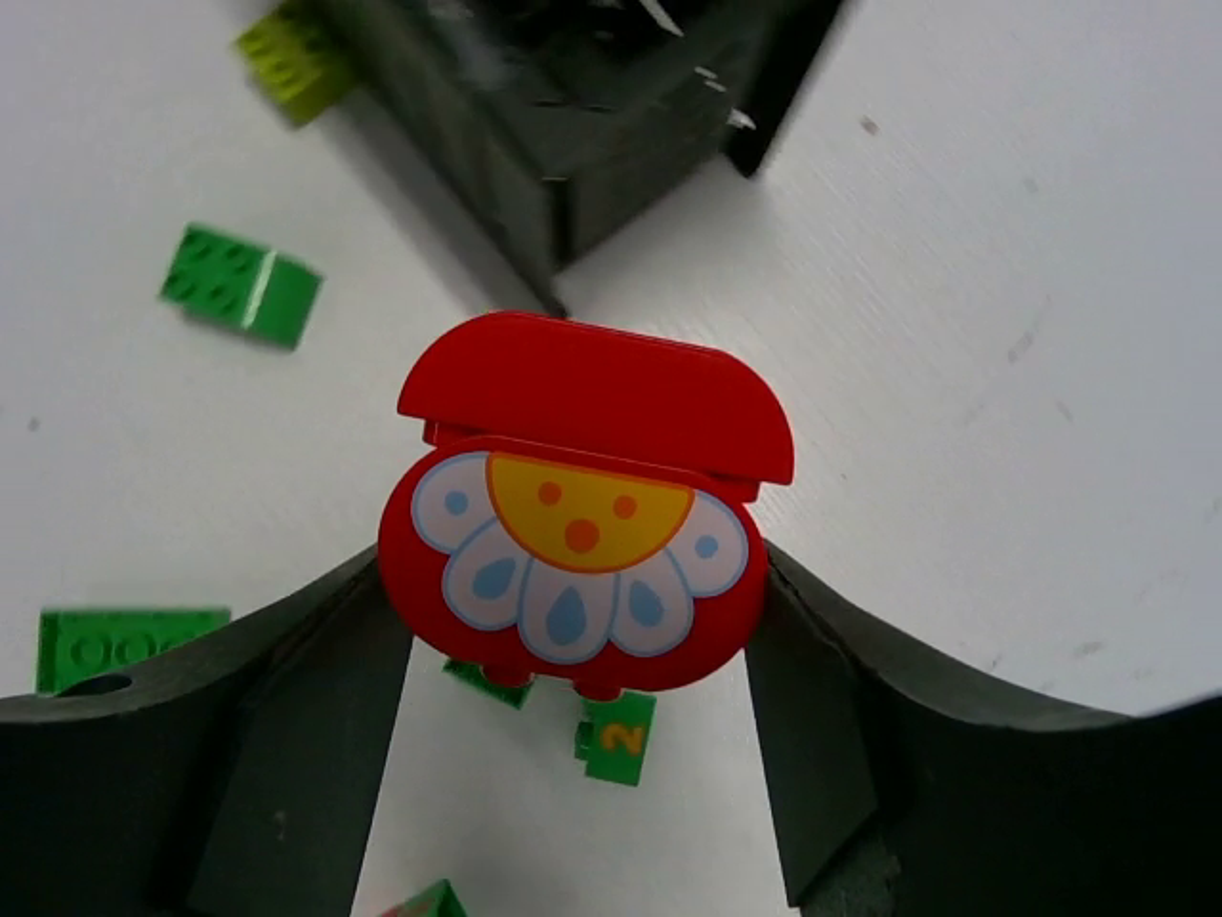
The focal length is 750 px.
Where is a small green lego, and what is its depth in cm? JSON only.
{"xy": [226, 281], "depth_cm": 27.7}
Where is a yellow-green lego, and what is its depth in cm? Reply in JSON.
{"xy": [302, 67], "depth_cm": 28.5}
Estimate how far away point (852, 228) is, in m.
0.311
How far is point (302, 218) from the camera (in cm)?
29.9
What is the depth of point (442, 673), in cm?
28.9
